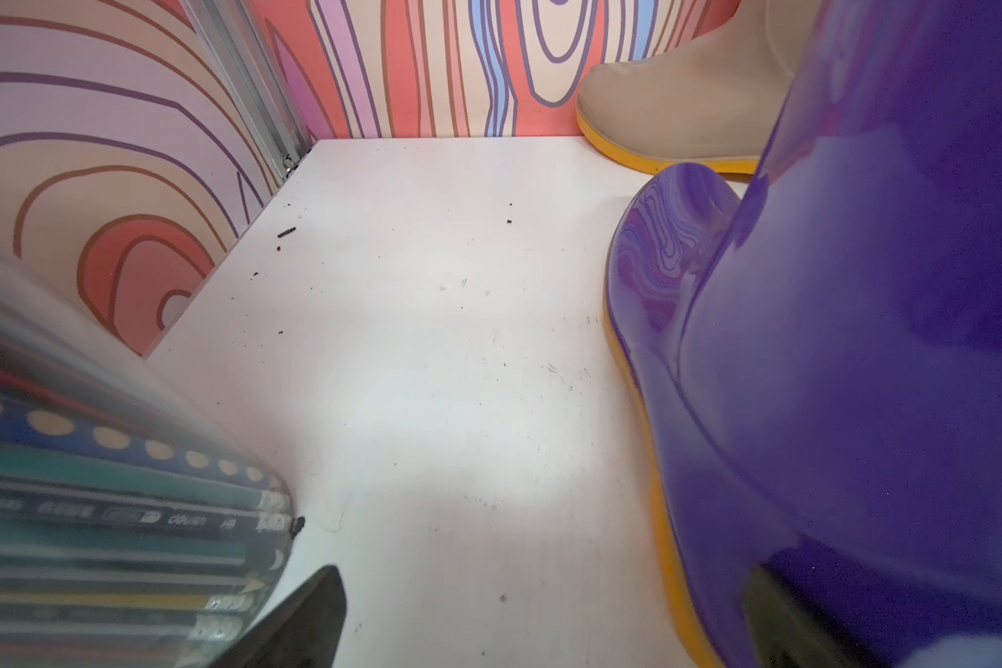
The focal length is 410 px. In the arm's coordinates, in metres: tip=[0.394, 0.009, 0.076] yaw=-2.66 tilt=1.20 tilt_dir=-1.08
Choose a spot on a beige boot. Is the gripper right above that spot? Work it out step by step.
Beige boot: at (690, 105)
Spot straight below the gripper: (547, 645)
Offset right in the picture ~ 0.103 m
Offset up in the picture ~ 0.292 m
Picture right, in the arm's axes = (cos(yaw), sin(yaw)) = (cos(-2.66), sin(-2.66)) = (-0.886, -0.463)
Picture up, in the arm's axes = (-sin(yaw), cos(yaw)) = (0.463, -0.886)
Move = offset right * picture right + offset up * picture up = 0.103 * (-0.886, -0.463) + 0.292 * (0.463, -0.886) = (0.044, -0.306) m
Goal = tip + move = (0.394, 0.009) + (0.044, -0.306) = (0.438, -0.297) m
Distance to move = sqrt(0.044**2 + (-0.306)**2) = 0.309 m
Lined up (within 0.02 m)? 0.309 >= 0.02, so no
